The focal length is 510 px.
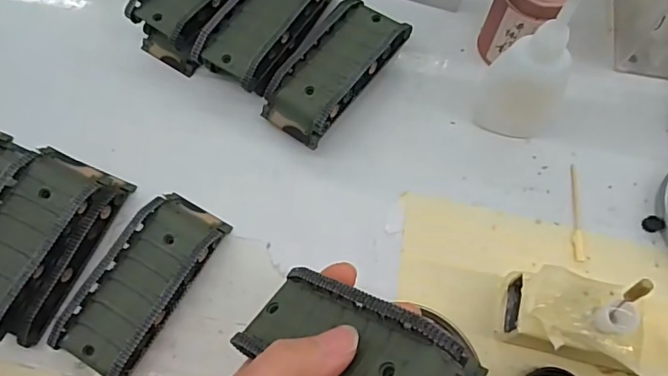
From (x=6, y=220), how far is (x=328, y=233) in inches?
6.70

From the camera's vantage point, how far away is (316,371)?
0.176m

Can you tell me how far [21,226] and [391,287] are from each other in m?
0.199

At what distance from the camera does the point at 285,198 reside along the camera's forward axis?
0.297 meters

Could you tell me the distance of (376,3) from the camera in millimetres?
357

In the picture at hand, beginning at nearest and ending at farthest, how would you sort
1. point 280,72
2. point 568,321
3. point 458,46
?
point 568,321
point 280,72
point 458,46

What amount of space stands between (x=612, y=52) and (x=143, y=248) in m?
0.317

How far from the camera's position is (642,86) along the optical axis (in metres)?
0.326

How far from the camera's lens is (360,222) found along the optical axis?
0.954ft

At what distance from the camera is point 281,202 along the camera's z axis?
29.7 centimetres

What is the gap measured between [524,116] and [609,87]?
86 millimetres

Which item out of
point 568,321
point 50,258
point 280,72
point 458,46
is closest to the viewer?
point 568,321

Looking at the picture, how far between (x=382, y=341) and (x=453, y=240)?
0.367ft

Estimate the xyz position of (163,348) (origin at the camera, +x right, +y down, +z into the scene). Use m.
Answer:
(-0.089, 0.084, 0.267)

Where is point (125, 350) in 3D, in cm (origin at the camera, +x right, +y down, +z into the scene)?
(-10.2, 7.9, 24.9)

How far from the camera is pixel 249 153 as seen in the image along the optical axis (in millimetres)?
309

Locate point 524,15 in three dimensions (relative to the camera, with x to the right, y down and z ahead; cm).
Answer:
(10.7, -9.7, 28.3)

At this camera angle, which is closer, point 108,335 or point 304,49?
point 108,335

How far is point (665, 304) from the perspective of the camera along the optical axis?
0.243 meters

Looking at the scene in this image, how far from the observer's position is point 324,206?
0.965 ft

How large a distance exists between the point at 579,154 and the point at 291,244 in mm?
182

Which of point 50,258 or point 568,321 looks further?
point 50,258

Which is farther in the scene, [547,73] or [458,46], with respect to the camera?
[458,46]
